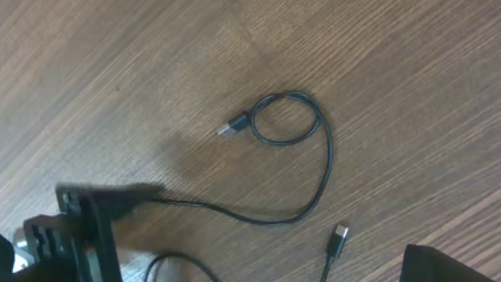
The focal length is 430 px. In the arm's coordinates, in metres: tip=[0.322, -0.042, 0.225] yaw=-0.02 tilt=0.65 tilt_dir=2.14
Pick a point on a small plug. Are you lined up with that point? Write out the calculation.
Small plug: pixel (240, 122)
Spot straight below the gripper: (333, 187)
Offset right in the image ≈ -0.071 m
Offset up in the image ≈ 0.050 m
Image right, in the arm's axes = (cos(yaw), sin(yaw)) = (cos(-0.02), sin(-0.02)) = (1.000, -0.020)
Image up, in the arm's axes = (-sin(yaw), cos(yaw)) = (0.020, 1.000)
Move = offset right * image right + offset up * image up = -0.071 * (1.000, -0.020) + 0.050 * (0.020, 1.000) = (-0.070, 0.051) m
Goal = tip + move = (0.322, -0.042) + (-0.070, 0.051) = (0.252, 0.009) m
Distance to move = sqrt((-0.070)^2 + 0.051^2) = 0.087 m
Lined up (within 0.02 m)? 0.087 >= 0.02, so no
